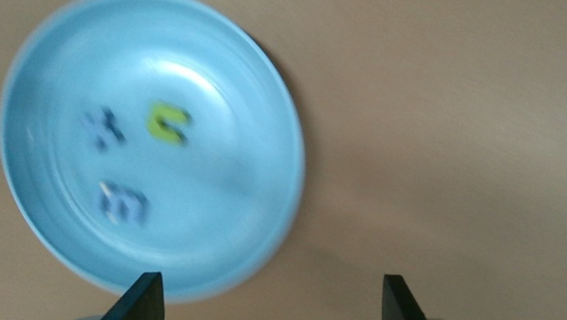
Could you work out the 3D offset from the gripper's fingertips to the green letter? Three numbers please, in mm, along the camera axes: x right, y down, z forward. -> (-75, -83, 86)
